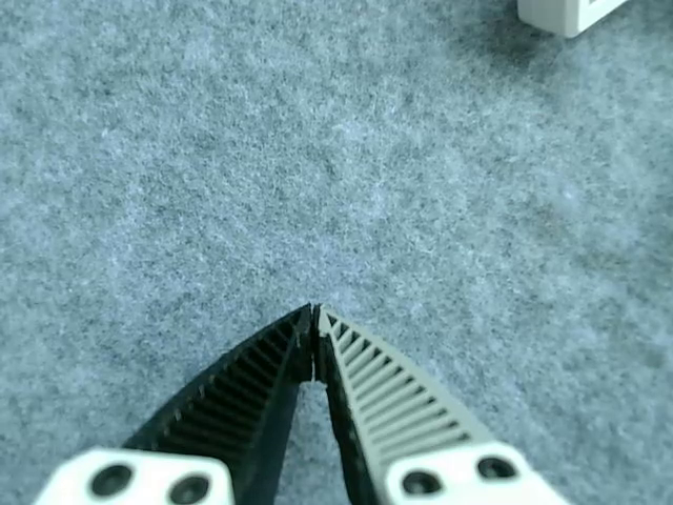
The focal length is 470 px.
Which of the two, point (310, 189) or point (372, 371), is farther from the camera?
point (310, 189)

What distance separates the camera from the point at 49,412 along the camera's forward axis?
13.1 cm

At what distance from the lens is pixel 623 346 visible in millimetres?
129

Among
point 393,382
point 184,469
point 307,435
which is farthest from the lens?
point 307,435

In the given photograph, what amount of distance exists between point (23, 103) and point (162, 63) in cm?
4.2

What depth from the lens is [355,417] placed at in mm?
87

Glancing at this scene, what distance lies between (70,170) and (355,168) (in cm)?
8.0

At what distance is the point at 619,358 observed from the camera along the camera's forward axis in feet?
0.423

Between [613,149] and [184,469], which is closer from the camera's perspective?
[184,469]

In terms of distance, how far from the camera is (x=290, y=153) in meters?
0.133

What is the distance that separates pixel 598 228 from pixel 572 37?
0.167 feet

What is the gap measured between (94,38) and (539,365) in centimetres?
15.5

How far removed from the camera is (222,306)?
131mm

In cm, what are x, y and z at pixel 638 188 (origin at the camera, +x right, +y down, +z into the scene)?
(8.3, -1.7, 13.1)

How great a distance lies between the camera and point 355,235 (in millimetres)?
132

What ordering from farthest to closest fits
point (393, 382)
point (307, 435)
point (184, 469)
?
point (307, 435)
point (393, 382)
point (184, 469)

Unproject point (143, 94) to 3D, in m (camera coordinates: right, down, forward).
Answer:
(-0.055, -0.045, 0.135)

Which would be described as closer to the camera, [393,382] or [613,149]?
[393,382]

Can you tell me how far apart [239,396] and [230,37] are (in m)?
0.099

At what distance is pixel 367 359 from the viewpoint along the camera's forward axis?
0.336ft

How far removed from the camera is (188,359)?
13.1 cm

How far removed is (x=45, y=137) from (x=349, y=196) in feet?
0.288

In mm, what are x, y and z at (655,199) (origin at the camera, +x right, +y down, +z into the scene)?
(88, -14, 131)
